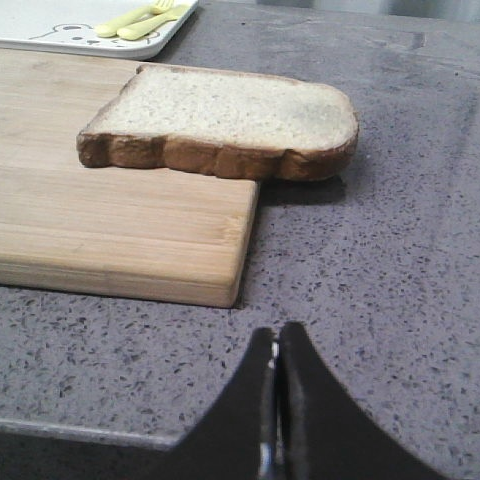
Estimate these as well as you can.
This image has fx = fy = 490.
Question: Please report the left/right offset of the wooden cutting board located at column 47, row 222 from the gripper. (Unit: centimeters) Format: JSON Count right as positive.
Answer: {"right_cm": -9.8}

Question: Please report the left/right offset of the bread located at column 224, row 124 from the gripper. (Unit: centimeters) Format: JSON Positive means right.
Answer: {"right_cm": -3.0}

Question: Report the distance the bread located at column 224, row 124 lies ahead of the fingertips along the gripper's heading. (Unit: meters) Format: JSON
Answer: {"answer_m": 0.163}

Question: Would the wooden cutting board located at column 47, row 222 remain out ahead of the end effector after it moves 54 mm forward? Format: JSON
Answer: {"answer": true}

